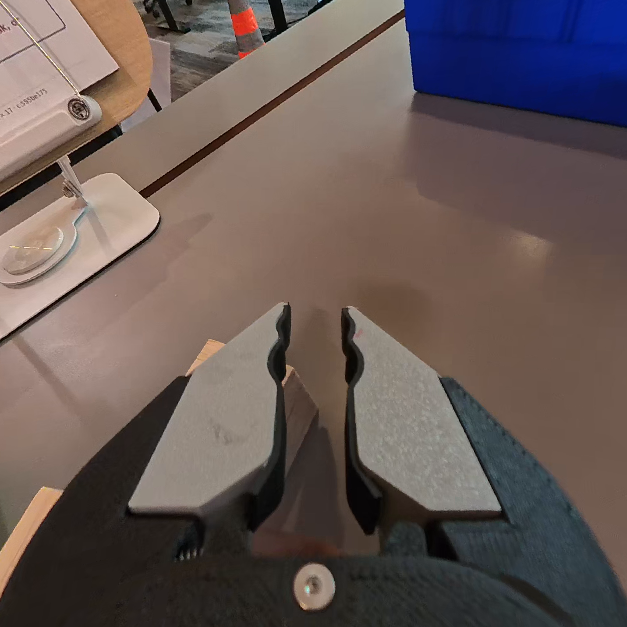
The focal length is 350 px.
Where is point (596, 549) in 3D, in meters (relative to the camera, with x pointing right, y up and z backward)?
(0.047, -0.039, -0.054)

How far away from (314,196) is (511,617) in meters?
0.31

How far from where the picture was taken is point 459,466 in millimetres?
69

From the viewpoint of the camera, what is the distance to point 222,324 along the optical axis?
9.91 inches

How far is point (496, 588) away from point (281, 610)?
0.03 meters

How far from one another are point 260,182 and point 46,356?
23.4 centimetres

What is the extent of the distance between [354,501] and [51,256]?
0.38 metres

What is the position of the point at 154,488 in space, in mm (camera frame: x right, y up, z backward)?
(-30, -33, -65)

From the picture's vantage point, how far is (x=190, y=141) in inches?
17.21

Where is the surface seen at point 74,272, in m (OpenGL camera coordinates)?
(-0.217, 0.036, -0.327)

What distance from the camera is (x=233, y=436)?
0.08m

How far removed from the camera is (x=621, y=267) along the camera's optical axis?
204 mm

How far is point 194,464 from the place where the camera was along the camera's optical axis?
69 mm

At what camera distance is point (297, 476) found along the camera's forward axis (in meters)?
0.18

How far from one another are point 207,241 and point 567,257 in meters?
0.27

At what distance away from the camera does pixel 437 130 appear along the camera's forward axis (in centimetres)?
32.9

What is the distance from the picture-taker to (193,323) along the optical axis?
0.26 meters

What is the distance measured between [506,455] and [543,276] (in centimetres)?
18.1
